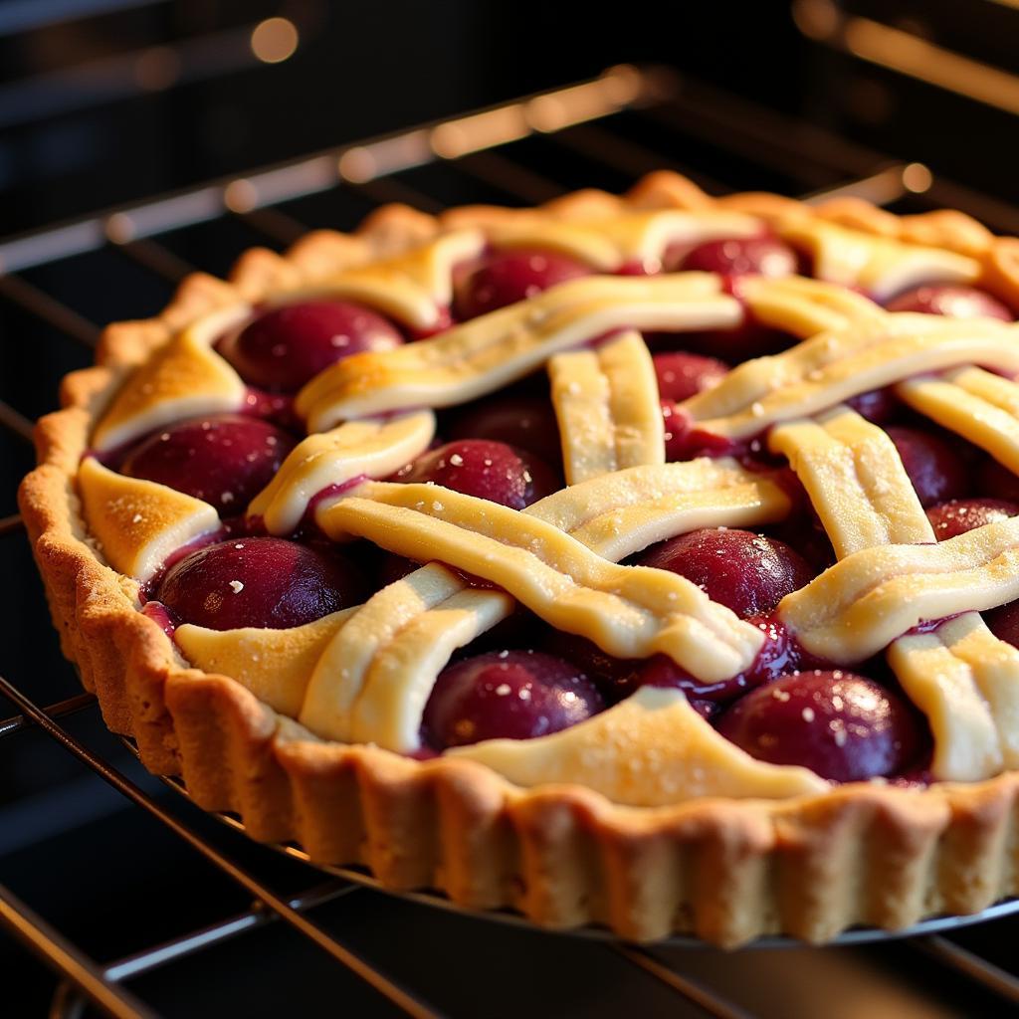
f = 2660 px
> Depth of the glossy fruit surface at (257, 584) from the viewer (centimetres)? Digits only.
49.6
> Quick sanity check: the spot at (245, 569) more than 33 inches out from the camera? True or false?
False
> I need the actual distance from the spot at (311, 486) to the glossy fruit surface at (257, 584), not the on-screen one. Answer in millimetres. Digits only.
28
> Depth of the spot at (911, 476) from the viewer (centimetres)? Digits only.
52.4
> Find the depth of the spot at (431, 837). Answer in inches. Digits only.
18.1
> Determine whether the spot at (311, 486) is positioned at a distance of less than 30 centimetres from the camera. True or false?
False
